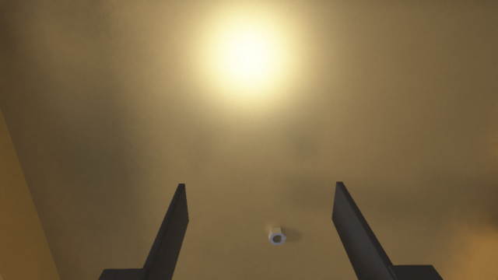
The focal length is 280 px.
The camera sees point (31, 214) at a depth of 6.4 inches.
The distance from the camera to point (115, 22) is 5.0 inches.
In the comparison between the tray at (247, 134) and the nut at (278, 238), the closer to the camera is the tray.
